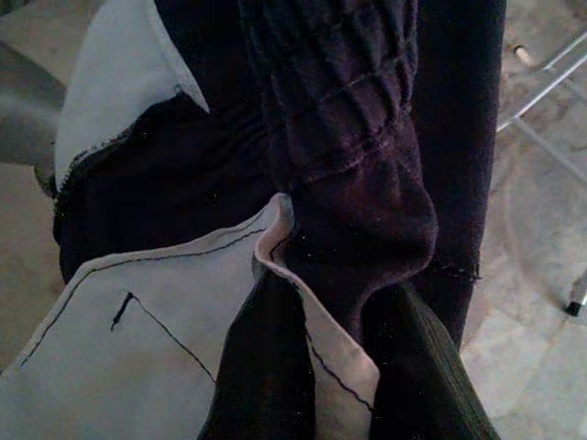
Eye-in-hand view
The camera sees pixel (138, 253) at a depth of 115 millimeters.
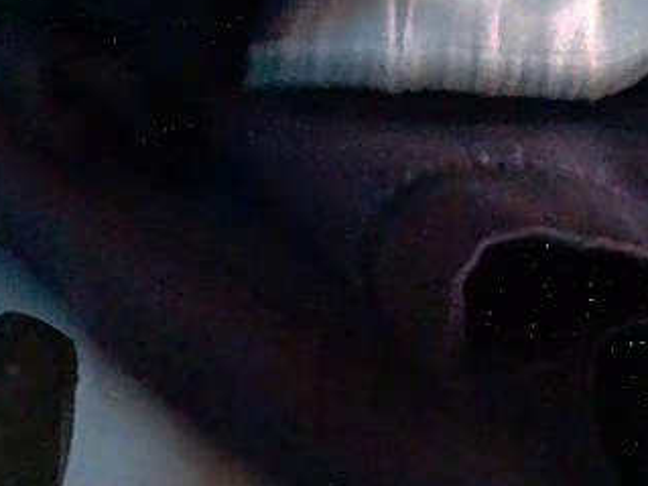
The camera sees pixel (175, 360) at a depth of 98 millimeters.
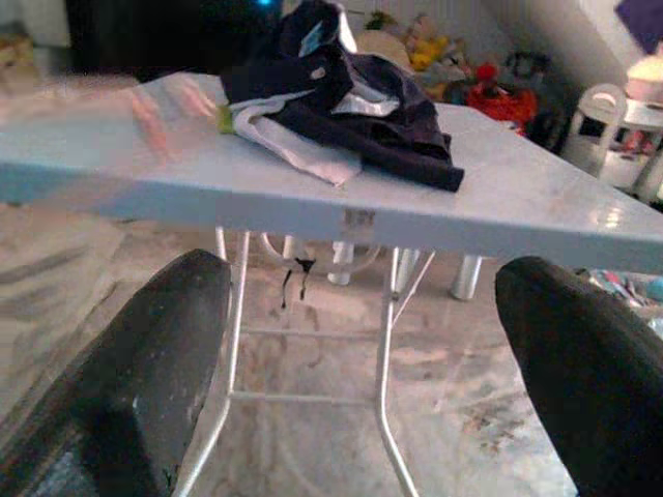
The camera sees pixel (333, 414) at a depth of 1060 millimeters.
